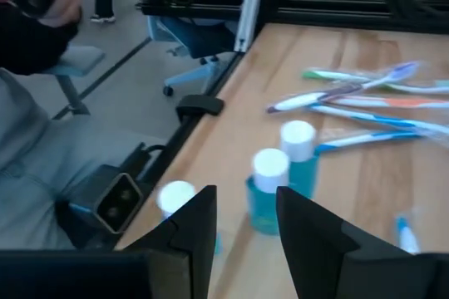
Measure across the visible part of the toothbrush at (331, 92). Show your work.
Real size ≈ 18.6 cm
Edge pixels: (267, 111), (418, 67)
Size in the image = √((418 − 267)² + (111 − 67)²) = 157 px
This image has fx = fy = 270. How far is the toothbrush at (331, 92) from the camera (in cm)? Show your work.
Distance from the camera = focal length × real size ÷ size in the image = 270 × 18.6 ÷ 157 = 32.0 cm
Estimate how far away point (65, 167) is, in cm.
61.0
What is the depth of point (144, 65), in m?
2.110
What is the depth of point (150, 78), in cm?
197.2
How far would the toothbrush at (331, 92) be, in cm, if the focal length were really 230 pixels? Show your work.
Distance from the camera = focal length × real size ÷ size in the image = 230 × 18.6 ÷ 157 = 27.2 cm
